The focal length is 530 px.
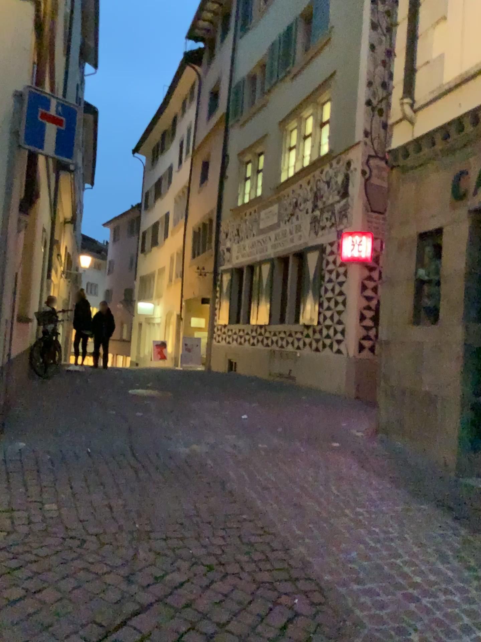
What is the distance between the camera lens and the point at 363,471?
4.77 m

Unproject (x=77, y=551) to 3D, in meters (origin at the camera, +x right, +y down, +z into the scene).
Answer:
(-0.85, 1.25, 2.78)

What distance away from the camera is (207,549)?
301 cm

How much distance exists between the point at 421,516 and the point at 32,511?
2.68 metres

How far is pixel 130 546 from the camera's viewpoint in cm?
291

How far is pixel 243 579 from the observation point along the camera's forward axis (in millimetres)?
2732

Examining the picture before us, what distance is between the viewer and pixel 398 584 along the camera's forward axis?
9.47 ft

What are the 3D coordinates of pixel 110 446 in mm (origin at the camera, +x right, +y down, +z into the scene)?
(-1165, 1191, 4742)

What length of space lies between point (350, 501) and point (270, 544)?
3.55 feet

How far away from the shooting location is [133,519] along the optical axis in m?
3.28

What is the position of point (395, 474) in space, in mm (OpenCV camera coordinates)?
(1405, 1437, 4734)

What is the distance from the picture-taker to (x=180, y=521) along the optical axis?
3.34 meters

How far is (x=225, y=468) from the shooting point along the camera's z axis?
178 inches

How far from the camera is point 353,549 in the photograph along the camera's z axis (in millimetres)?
3252
